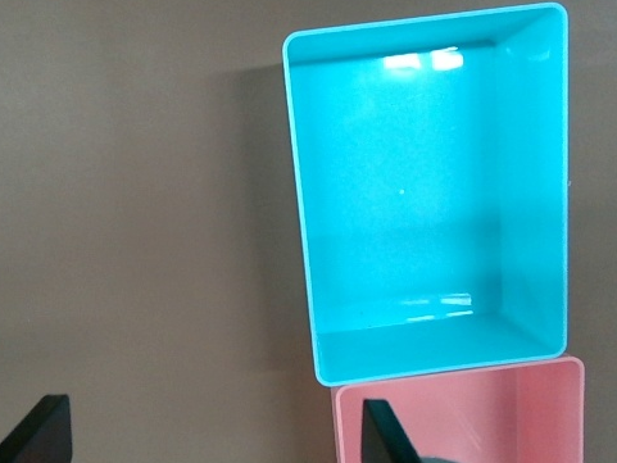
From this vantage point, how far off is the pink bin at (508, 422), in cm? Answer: 59.0
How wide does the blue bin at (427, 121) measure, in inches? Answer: 9.9
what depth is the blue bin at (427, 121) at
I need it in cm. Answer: 52.5
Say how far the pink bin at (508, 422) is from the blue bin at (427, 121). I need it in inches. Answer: 14.7
